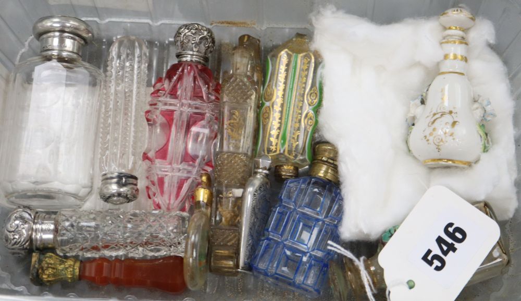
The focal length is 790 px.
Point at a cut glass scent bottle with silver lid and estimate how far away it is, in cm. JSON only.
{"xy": [182, 121], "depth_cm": 45.9}
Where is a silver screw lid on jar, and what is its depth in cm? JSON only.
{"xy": [62, 34], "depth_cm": 44.8}
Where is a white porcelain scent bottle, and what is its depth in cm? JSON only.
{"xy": [451, 105], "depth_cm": 41.8}
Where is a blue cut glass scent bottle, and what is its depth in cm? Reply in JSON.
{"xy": [302, 227], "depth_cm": 43.7}
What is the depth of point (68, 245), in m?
0.441
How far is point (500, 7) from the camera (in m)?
0.461
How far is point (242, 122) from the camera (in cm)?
45.8
